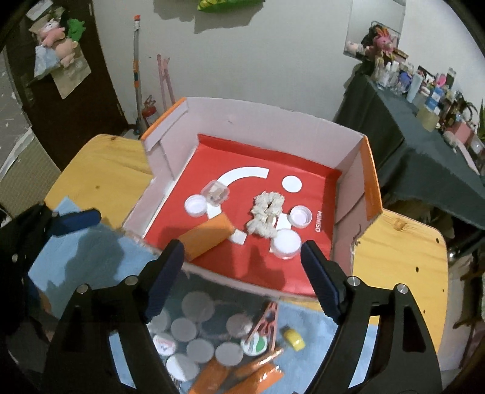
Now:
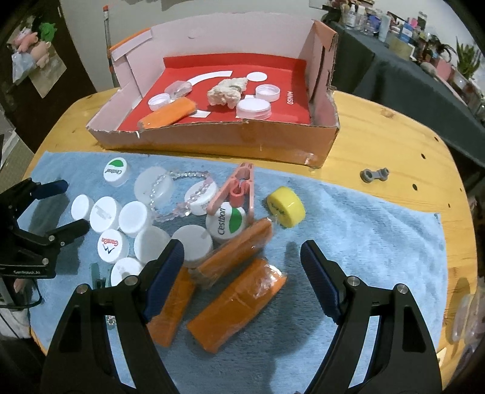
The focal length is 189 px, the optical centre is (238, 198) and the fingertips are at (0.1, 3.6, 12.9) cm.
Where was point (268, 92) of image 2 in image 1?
[301, 219]
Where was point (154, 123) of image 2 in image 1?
[195, 251]
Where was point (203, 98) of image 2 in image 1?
[240, 212]
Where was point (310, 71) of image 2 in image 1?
[342, 185]
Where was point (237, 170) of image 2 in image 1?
[266, 311]
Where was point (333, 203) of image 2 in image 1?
[326, 330]
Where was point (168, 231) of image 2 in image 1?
[213, 345]
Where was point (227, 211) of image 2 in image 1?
[256, 338]
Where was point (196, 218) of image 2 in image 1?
[234, 339]
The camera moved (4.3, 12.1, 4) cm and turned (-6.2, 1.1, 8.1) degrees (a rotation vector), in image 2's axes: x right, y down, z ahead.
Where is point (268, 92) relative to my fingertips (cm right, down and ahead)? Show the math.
Match in image 1: (301, 219)
Lens distortion: too large to triangulate
Estimated depth ≈ 20.6 cm
Right of the camera ≈ 3.7 cm
Down from the camera ≈ -13.2 cm
From the fingertips = (right, down, depth) − fingertips = (3.7, -13.2, 20.6) − (0.1, 3.6, 12.9) = (3.6, -16.8, 7.7) cm
If I closed now, would that point be between the fingertips? no
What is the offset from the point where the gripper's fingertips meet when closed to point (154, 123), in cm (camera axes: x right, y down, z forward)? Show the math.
Match in image 1: (195, 251)
Lens distortion: too large to triangulate
Estimated depth ≈ 18.0 cm
Right of the camera ≈ -9.2 cm
Down from the camera ≈ -8.2 cm
From the fingertips = (right, down, depth) − fingertips = (-9.2, -8.2, 18.0) − (0.1, 3.6, 12.9) = (-9.3, -11.8, 5.1) cm
If I closed now, would that point be between the fingertips? no
